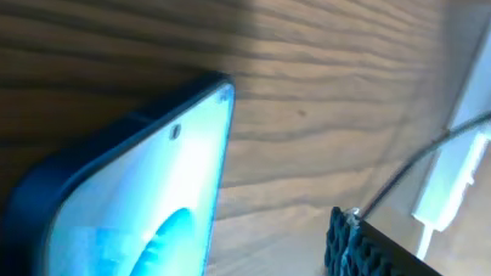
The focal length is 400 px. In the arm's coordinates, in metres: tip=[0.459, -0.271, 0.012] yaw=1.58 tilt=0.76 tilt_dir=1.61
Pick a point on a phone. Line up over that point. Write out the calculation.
Phone: at (101, 251)
Where the gripper would land: (165, 210)
Gap right in the picture ≈ -0.021 m
Gap up in the picture ≈ 0.003 m
Picture right, in the arm's axes = (cos(yaw), sin(yaw)) = (cos(1.58), sin(1.58)) = (-0.009, 1.000)
Picture up, in the arm's axes = (-sin(yaw), cos(yaw)) = (-1.000, -0.009)
Move = gap right · picture right + gap up · picture up = -0.021 · (-0.009, 1.000) + 0.003 · (-1.000, -0.009) = (-0.003, -0.021) m
New position = tip + move = (0.459, -0.271) + (-0.003, -0.021) = (0.456, -0.292) m
Length of the move = √((-0.003)² + (-0.021)²) = 0.021 m
Lined up before moving (within 0.02 m)? 0.021 ≥ 0.02, so no
